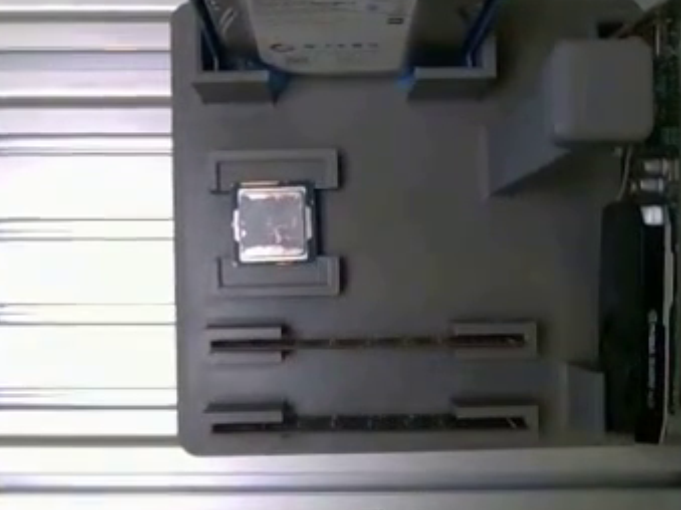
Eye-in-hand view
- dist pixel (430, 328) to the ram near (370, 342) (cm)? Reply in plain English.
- The direct distance between pixel (430, 328) and the ram near (370, 342) works out to 2.8cm.
